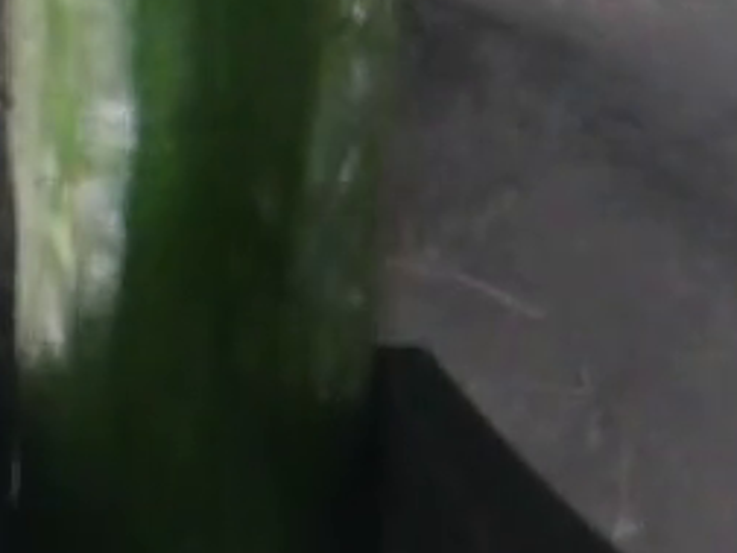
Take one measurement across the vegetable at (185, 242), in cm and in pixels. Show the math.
Actual span ≈ 2.5 cm
Edge pixels: (19, 242), (375, 242)
Span in the image = 375 − 19 = 356 px
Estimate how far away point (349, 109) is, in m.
0.096
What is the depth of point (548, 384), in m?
0.127
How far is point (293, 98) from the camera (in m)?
0.092
